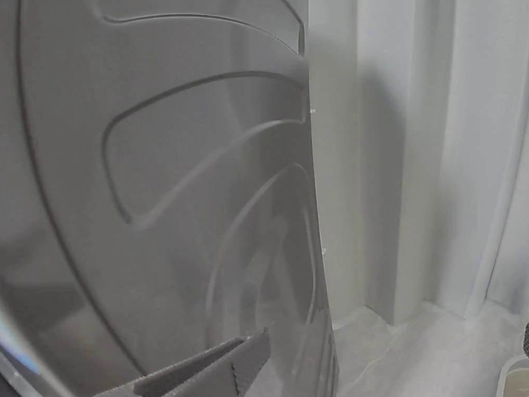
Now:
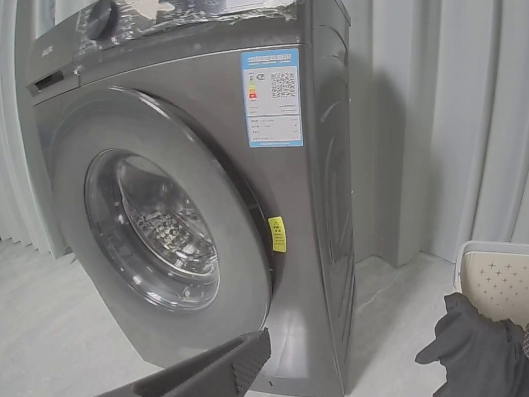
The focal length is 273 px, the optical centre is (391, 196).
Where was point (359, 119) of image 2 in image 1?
[336, 133]
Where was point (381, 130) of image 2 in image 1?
[369, 149]
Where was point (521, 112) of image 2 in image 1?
out of view
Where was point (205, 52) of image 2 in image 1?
out of view
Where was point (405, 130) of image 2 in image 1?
[405, 150]
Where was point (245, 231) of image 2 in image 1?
out of view
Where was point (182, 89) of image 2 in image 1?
out of view
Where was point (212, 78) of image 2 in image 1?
out of view
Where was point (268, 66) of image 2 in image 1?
out of view
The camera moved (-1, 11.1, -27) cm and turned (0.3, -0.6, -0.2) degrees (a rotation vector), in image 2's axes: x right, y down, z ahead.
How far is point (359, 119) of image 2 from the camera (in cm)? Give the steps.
Same point in image 1: (336, 133)
Lens distortion: small
Without the rotation = (336, 133) rotated by (-0.3, 0.6, 0.2) degrees = (339, 134)
Shift in x = 339 − 359 = -20 px
Pixels from centre = 339 − 391 = -52 px
Depth = (focal length × move right − pixels from centre × move ahead) / shift = (273 × (-1) − (-52) × (-27)) / (-20) = (-273 − 1404) / (-20) = -1677 / (-20) = 83.8 cm
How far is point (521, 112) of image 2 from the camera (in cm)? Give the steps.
Same point in image 1: out of view, so can't triangulate
Estimated depth ≈ 82.1 cm
